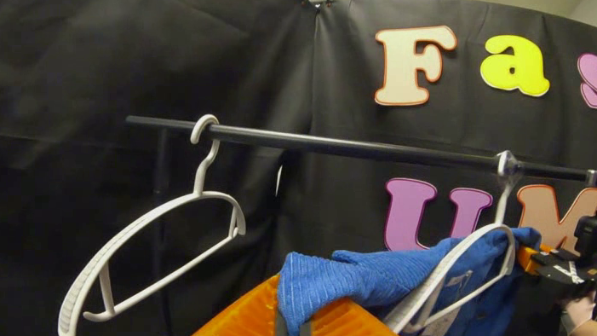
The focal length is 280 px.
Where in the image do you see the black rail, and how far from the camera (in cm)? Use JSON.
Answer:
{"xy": [345, 146], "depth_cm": 25.6}

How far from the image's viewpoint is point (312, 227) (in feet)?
3.00

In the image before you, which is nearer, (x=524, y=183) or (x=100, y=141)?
(x=100, y=141)

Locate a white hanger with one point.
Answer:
(456, 271)

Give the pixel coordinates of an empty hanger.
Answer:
(149, 249)

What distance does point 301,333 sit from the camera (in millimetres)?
84

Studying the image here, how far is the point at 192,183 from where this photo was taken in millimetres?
640

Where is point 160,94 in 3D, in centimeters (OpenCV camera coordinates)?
(-30.4, -18.1, 52.3)

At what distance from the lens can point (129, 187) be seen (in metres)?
0.48

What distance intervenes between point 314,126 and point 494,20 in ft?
2.63

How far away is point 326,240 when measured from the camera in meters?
0.88

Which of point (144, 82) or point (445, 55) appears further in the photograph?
point (445, 55)

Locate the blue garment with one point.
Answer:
(345,277)

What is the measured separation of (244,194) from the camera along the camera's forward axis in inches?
32.28

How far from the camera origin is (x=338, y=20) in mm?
968

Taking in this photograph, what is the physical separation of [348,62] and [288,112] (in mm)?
313

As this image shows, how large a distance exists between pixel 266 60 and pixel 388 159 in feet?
2.32

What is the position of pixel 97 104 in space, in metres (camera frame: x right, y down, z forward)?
(-0.380, -0.131, 0.400)

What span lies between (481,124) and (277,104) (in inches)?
25.71

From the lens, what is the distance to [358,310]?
0.10m
